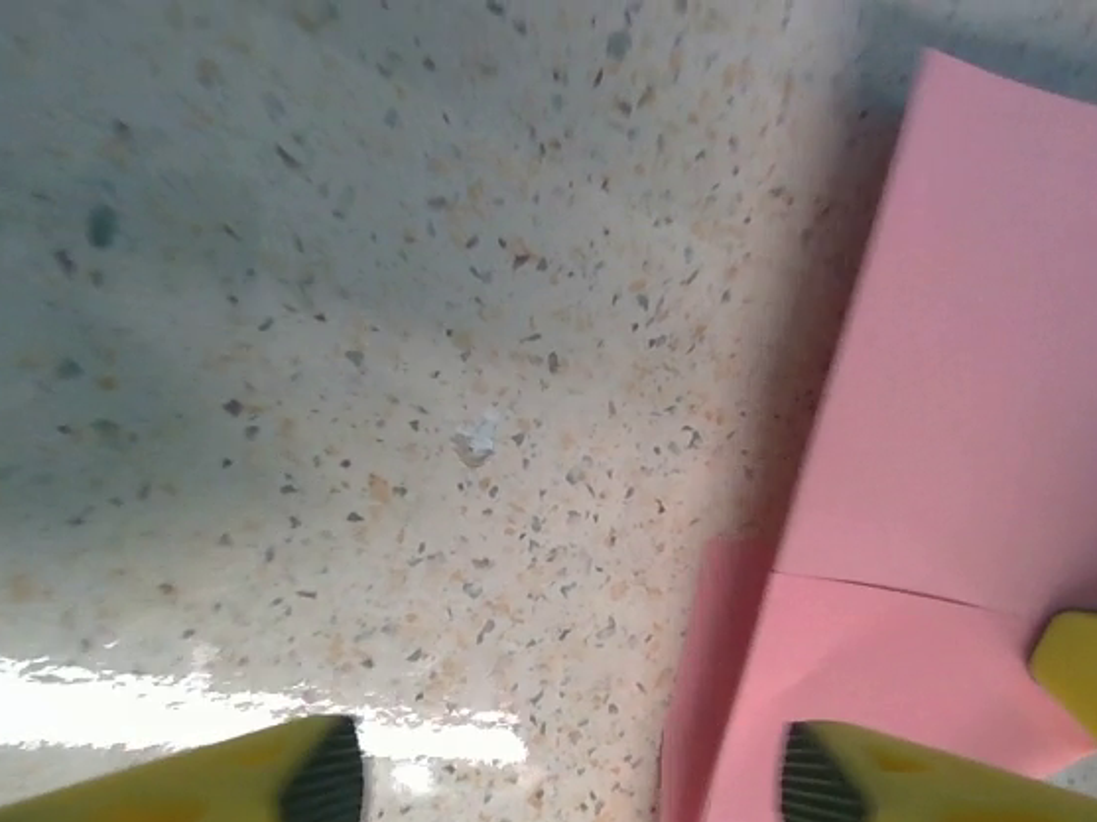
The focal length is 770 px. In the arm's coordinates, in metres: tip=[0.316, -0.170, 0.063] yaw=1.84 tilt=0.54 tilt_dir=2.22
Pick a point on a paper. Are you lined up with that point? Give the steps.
Paper: at (997, 478)
Where the gripper would land: (429, 590)
Error right in the picture ≈ 0.107 m
Error up in the picture ≈ 0.015 m
Picture right, in the arm's axes = (cos(yaw), sin(yaw)) = (cos(1.84), sin(1.84)) = (-0.266, 0.964)
Picture up, in the arm's axes = (-sin(yaw), cos(yaw)) = (-0.964, -0.266)
Move = error right * picture right + error up * picture up = 0.107 * (-0.266, 0.964) + 0.015 * (-0.964, -0.266) = (-0.043, 0.099) m
Target = tip + move = (0.316, -0.170) + (-0.043, 0.099) = (0.273, -0.071) m
Distance to move = sqrt((-0.043)^2 + 0.099^2) = 0.108 m
Lined up (within 0.02 m)? 0.108 >= 0.02, so no
